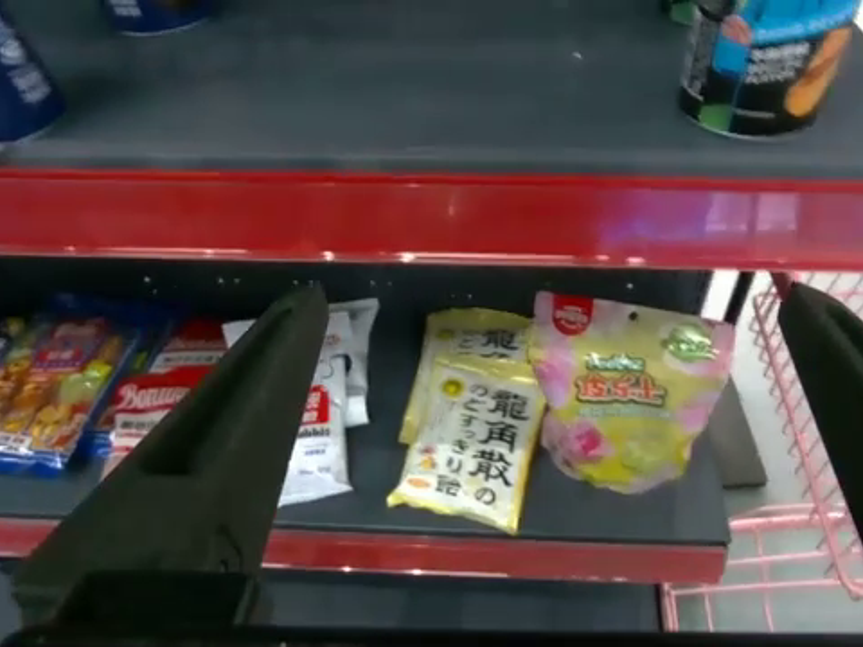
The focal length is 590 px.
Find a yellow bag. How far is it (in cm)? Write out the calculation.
Position in the image: (468, 455)
Edges: (423, 428), (532, 452)
Size in pixels = sqrt((532 - 423)**2 + (452 - 428)**2) = 112 px
Real size ~ 12.0 cm
Depth = focal length * real size / size in pixels = 590 * 12.0 / 112 = 63.2 cm
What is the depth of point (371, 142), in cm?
26.3
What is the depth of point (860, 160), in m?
0.251
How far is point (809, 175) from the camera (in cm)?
24.8
